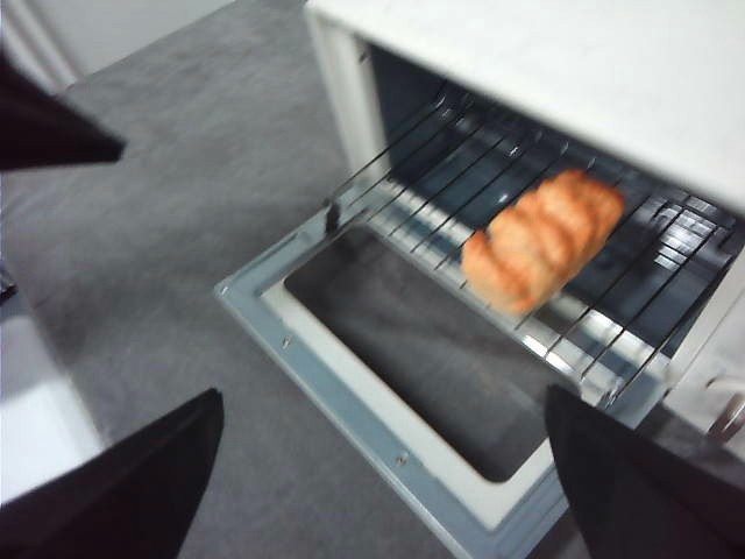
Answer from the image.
Before the grasp: does the bread fit within a 100 mm grip aperture? (Y/N) Answer: Y
How long is the bread, as best you can tell? Answer in a sentence. Answer: My estimate is 106 mm.
